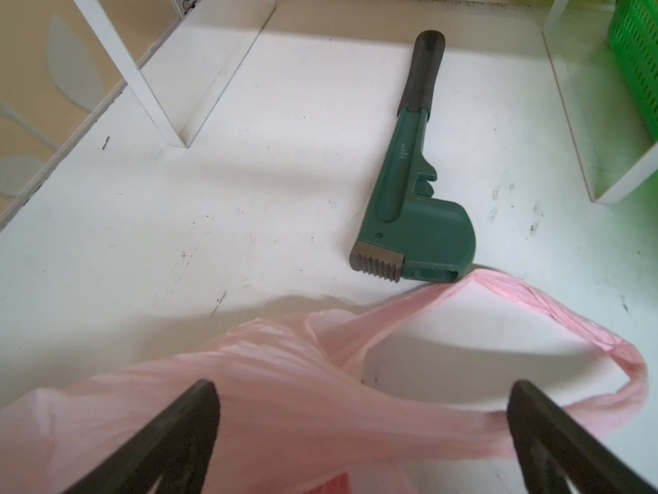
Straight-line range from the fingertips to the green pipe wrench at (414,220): 88 millimeters.
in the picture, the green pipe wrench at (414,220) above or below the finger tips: Above.
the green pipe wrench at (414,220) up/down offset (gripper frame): Up by 21 millimeters.
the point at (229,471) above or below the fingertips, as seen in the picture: Below.
